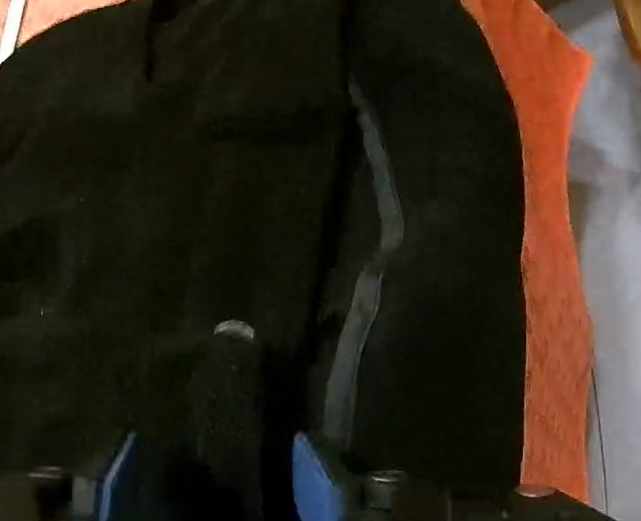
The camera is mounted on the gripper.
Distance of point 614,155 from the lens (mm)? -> 1038
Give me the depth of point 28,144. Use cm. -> 32.4
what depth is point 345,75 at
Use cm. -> 23.3
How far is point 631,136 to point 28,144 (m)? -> 0.985
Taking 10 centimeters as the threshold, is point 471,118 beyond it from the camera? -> Yes
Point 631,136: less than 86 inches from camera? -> Yes
